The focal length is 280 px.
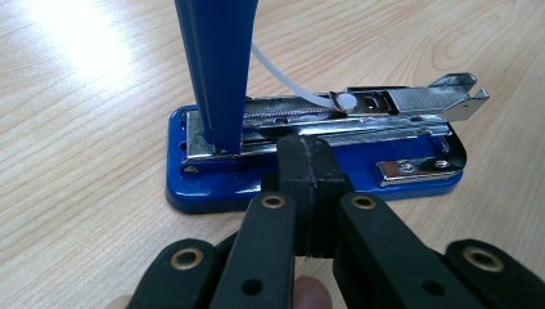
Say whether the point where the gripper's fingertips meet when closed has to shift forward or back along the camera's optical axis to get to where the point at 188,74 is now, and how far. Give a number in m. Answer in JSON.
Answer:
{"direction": "forward", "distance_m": 0.041}

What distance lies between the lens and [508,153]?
0.497ft

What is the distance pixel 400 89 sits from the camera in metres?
0.121

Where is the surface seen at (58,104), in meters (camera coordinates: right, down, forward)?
(-0.102, -0.024, 0.132)

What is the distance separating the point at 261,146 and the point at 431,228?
83mm

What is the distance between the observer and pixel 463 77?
0.121 meters

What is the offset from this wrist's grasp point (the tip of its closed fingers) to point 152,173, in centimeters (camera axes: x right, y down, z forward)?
(-6.1, 0.0, 0.5)

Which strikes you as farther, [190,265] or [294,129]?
[294,129]

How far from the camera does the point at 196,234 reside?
106mm

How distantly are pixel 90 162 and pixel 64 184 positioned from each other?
0.041ft

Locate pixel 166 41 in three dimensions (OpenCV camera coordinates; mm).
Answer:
(-64, -68, 168)

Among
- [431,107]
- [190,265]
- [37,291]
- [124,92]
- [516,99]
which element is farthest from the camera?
[516,99]

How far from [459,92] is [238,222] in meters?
0.109

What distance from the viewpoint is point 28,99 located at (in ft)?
0.431

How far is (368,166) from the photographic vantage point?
0.394ft

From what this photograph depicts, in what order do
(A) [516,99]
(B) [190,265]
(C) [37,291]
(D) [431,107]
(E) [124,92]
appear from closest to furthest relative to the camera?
(B) [190,265]
(C) [37,291]
(D) [431,107]
(E) [124,92]
(A) [516,99]

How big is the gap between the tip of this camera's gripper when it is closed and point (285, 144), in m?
0.033

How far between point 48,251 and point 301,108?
10.3cm

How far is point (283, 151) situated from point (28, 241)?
96 millimetres

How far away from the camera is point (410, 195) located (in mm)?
124

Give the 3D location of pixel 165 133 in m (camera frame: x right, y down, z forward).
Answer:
(-0.050, -0.010, 0.131)

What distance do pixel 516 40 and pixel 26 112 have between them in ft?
1.079

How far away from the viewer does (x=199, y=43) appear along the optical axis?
0.064 m

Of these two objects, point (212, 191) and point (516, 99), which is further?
point (516, 99)

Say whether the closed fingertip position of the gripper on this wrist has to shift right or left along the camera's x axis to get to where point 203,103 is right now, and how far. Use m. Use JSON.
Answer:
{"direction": "left", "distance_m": 0.030}

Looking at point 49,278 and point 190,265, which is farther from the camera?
point 49,278

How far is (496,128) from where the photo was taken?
16.2cm
